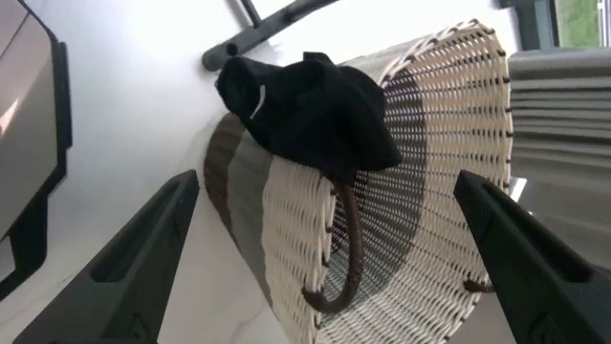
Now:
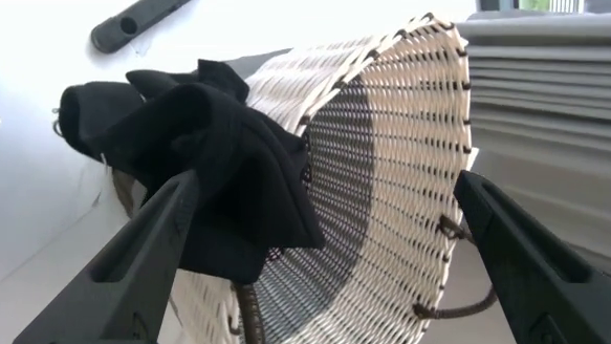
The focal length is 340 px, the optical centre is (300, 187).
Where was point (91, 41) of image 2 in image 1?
[202, 62]
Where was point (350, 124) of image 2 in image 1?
[406, 126]
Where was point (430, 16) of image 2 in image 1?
[475, 21]
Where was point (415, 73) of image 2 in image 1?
[463, 75]
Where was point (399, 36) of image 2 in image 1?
[452, 32]
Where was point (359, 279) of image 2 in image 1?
[412, 264]
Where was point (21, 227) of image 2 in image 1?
[129, 204]
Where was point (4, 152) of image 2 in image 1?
[128, 142]
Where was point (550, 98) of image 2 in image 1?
[596, 124]
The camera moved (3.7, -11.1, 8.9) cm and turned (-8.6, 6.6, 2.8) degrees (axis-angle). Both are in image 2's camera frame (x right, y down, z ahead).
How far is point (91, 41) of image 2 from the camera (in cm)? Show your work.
In image 1: (202, 62)
Lens distortion: small
Corrected for the turn = (202, 62) rotated by (8.6, -6.6, -2.8) degrees = (141, 0)
Shift in x = 141 - 91 = 50 px
Pixels from centre = 141 - 300 = -159 px
Depth = (focal length × move right - pixels from centre × move ahead) / shift = (340 × 3.7 - (-159) × 8.9) / 50 = (1258 - (-1415.1)) / 50 = 2673.1 / 50 = 53.5 cm
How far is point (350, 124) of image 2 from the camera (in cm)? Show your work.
In image 1: (406, 126)
Lens distortion: small
Corrected for the turn = (406, 126) rotated by (8.6, -6.6, -2.8) degrees = (363, 70)
Shift in y = 70 - 124 = -54 px
Pixels from centre = 70 - 187 = -117 px
Depth = (focal length × move down - pixels from centre × move ahead) / shift = (340 × (-11.1) - (-117) × 8.9) / (-54) = (-3774 - (-1041.3)) / (-54) = -2732.7 / (-54) = 50.6 cm
